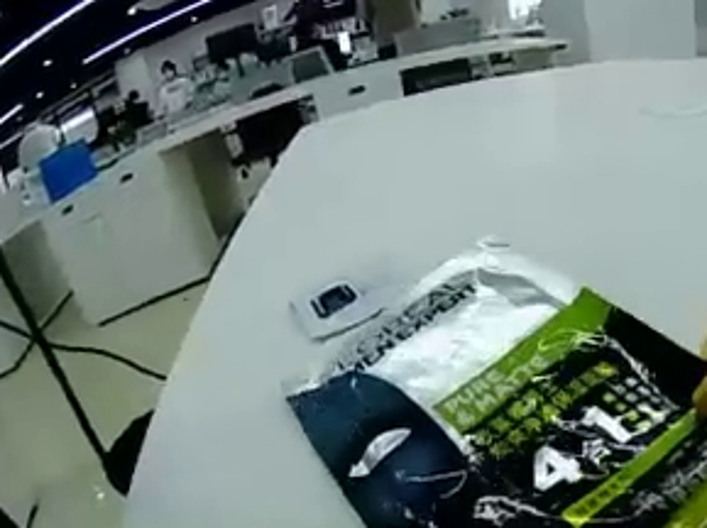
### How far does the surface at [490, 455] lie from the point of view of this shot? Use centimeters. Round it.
The camera is 15 centimeters from the surface at [490, 455].

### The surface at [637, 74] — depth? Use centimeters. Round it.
Estimated at 76 centimeters.

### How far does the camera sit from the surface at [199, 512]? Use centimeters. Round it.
I'd estimate 17 centimeters.

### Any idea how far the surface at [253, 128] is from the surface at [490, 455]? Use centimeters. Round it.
roughly 308 centimeters

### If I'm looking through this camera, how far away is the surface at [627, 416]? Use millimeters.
Looks like 138 millimeters.

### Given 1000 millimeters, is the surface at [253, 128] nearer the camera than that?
no

